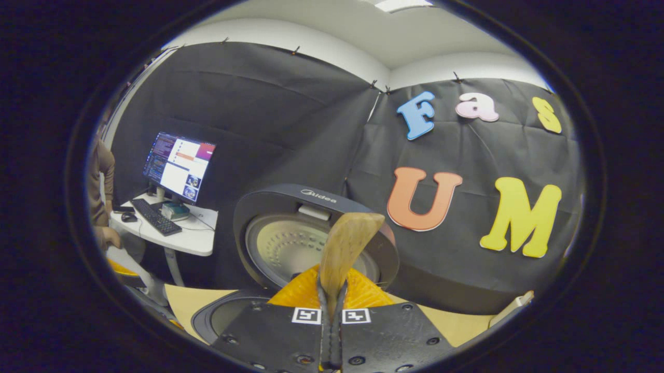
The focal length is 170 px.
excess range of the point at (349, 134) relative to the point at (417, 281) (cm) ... 41
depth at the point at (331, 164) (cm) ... 95
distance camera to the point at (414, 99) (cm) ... 80
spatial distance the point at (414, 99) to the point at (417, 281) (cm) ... 116
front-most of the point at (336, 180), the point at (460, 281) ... point at (460, 281)
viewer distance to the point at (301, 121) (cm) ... 88
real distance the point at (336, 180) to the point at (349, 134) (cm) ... 34
